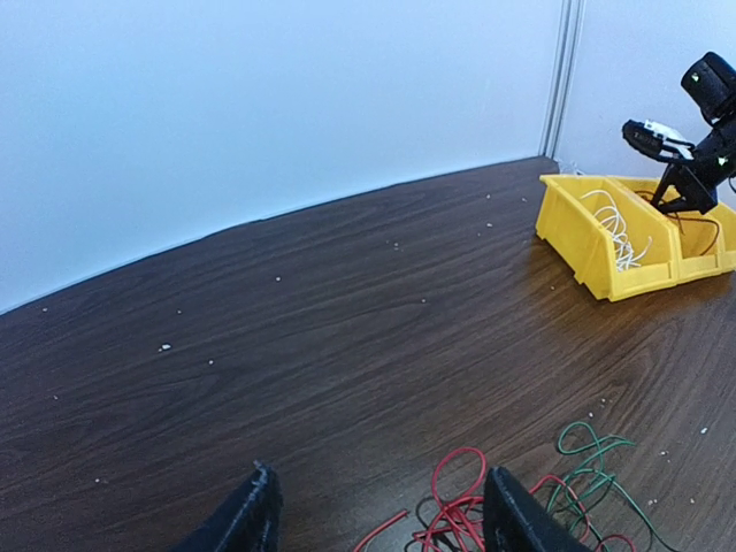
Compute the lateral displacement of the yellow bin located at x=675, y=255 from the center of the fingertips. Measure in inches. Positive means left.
-13.6

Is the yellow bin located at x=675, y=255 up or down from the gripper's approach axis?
down

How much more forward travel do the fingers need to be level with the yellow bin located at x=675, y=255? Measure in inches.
11.2

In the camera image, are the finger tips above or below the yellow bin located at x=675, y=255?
below

